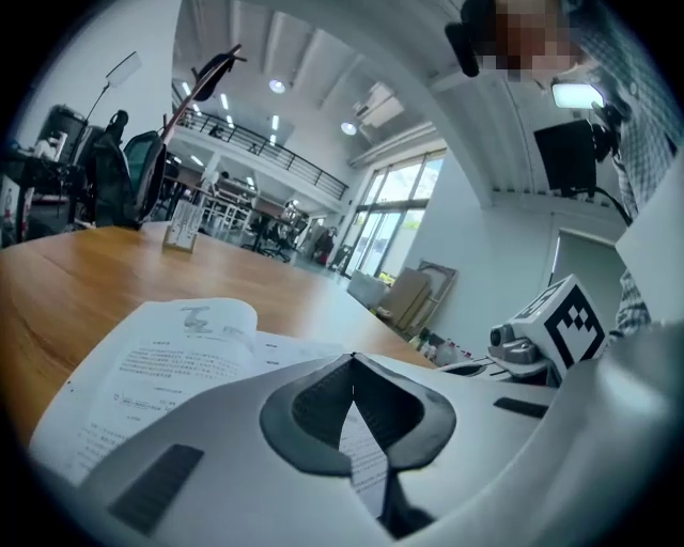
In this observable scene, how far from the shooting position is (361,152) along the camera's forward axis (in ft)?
17.23

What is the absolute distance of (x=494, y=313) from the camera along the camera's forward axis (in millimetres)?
1680

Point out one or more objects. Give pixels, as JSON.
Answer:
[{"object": "book", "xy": [159, 362]}]

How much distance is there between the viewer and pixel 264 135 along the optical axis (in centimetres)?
398.1

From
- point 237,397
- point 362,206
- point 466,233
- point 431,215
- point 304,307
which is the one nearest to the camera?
point 237,397

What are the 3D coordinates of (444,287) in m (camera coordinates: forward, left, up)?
(2.308, -1.489, -0.211)

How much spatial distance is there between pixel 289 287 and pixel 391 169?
216.59 inches

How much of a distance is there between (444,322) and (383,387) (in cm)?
262.7

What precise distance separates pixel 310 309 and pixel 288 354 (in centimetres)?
22.1

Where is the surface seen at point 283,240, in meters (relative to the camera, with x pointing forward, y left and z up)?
(2.987, 1.258, 0.654)

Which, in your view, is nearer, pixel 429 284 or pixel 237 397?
pixel 237 397

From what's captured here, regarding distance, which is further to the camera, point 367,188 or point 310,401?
point 367,188

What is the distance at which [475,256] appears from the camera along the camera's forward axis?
2.08 metres

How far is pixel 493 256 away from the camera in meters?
1.86

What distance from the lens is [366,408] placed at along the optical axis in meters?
0.08

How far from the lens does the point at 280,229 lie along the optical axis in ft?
8.86

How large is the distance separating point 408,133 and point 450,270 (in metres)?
3.74

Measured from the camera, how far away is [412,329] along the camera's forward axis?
2.36 meters
